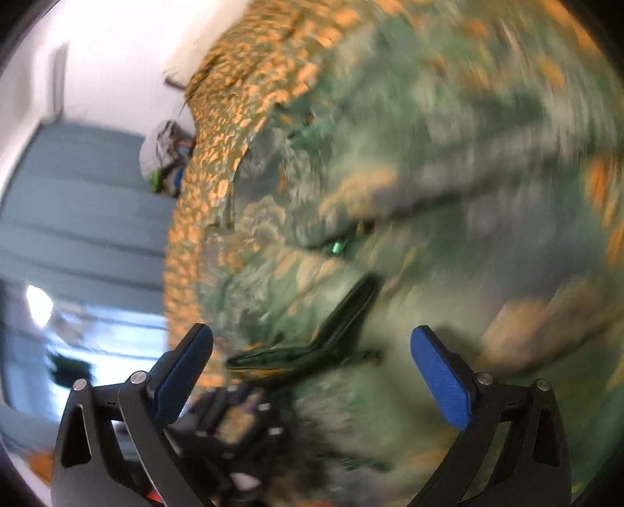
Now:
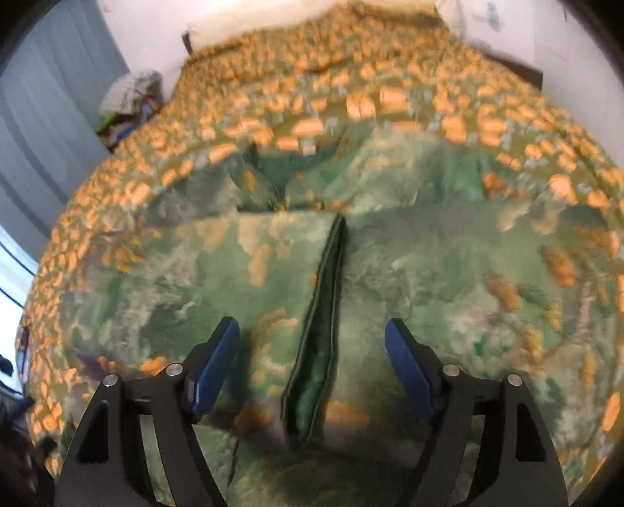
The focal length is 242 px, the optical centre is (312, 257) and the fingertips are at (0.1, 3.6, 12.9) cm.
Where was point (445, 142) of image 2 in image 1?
[381, 22]
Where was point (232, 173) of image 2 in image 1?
[274, 125]
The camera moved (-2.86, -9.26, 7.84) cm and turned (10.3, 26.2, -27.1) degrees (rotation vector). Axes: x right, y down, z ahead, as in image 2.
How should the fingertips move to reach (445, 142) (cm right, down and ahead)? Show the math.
Match in image 1: (381, 22)
Lens distortion: too large to triangulate
Depth ≈ 18.7 cm
Right of the camera ≈ 12.8 cm
Down from the camera ≈ -11.1 cm
Offset = (right, down, depth) - fingertips = (12.8, -11.1, 18.7) - (0.1, 3.6, 12.9) = (12.7, -14.7, 5.8) cm
If I closed now, would that point be between the fingertips? no
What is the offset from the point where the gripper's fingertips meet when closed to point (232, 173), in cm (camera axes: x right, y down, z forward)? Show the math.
Match in image 1: (274, 125)
Lens distortion: too large to triangulate
Depth ≈ 24.2 cm
Right of the camera ≈ -8.7 cm
Down from the camera ≈ -9.2 cm
Offset = (right, down, depth) - fingertips = (-8.7, -9.2, 24.2) - (0.1, 3.6, 12.9) = (-8.8, -12.8, 11.3) cm
If I closed now, would that point be between the fingertips? no
